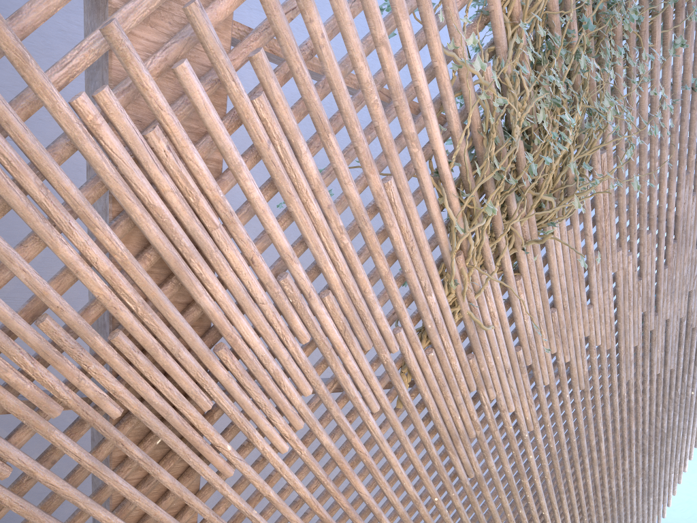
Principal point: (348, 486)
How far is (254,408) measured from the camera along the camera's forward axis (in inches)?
57.8

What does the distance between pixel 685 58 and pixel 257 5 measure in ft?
5.72

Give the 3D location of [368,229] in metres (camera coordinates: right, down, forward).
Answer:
(0.05, -0.67, 1.47)

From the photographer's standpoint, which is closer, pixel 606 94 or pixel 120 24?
pixel 120 24

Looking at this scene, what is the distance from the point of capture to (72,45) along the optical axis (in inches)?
82.4

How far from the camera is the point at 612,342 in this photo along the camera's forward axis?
2748 millimetres

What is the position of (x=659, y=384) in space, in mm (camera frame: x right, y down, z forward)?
(1921, -631, 3456)

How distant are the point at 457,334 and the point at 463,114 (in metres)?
0.62

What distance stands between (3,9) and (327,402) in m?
1.84

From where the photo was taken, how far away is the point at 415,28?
9.23ft

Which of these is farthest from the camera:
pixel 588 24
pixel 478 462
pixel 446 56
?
pixel 478 462

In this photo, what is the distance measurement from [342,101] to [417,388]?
2.88ft

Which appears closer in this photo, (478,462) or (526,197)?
(526,197)

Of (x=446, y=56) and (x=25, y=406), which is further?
(x=446, y=56)

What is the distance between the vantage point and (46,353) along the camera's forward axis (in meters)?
1.08

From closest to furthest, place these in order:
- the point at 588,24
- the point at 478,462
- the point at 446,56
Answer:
the point at 446,56 < the point at 588,24 < the point at 478,462

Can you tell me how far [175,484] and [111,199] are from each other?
635 mm

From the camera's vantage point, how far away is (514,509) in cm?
299

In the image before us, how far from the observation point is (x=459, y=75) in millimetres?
1480

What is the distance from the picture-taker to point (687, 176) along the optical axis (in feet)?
8.32

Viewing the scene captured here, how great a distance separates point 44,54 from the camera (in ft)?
6.76

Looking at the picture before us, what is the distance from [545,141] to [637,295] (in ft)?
4.19

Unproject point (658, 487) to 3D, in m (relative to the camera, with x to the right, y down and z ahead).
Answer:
(2.59, 0.01, 4.67)
